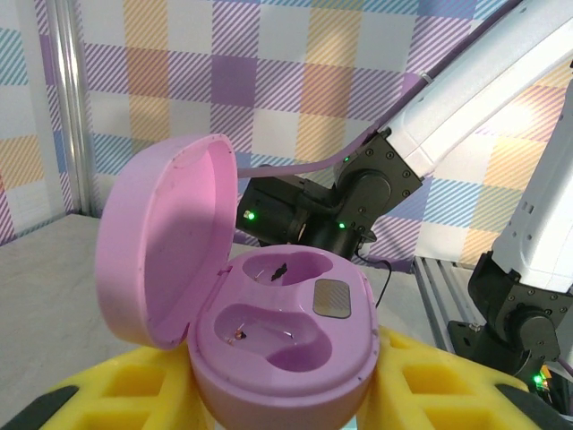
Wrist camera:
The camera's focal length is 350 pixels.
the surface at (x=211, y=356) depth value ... 0.072 m
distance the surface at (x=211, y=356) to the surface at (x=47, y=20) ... 0.817 m
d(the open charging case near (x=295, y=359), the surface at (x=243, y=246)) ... 0.604 m
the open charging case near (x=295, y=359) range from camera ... 0.080 m
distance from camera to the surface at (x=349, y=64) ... 0.617 m
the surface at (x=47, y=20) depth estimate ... 0.649 m
